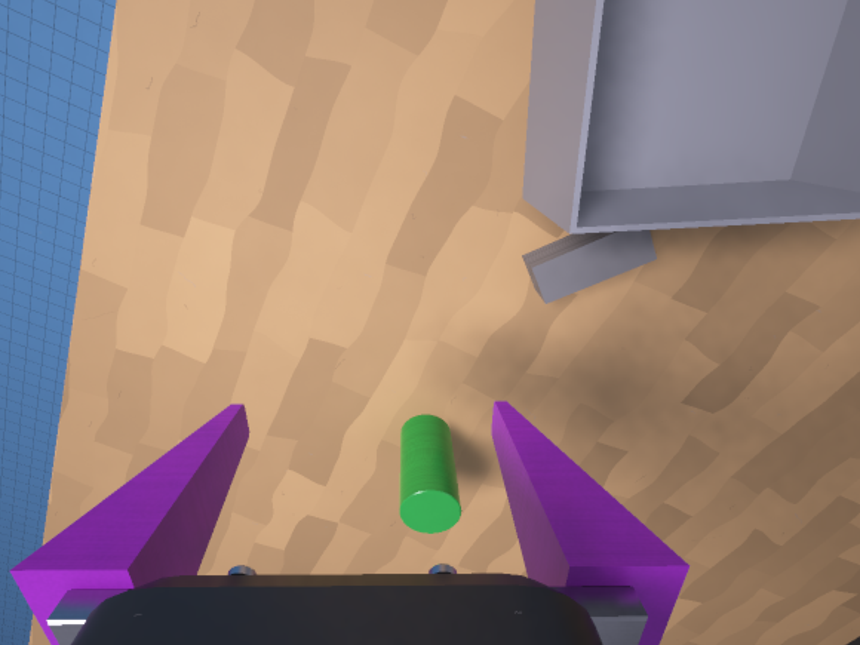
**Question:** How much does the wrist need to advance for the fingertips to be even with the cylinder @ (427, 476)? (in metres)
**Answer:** The cylinder @ (427, 476) is 0.094 metres ahead.

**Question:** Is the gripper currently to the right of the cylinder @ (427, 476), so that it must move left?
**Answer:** No

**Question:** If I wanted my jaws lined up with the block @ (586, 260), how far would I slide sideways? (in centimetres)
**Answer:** About 12.4 centimetres right.

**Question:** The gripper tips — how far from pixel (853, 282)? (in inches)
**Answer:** The fingertips are 13.7 inches from pixel (853, 282).

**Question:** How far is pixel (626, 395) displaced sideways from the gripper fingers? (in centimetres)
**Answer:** Approximately 18.7 centimetres right.

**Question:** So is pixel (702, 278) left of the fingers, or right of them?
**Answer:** Pixel (702, 278)? right.

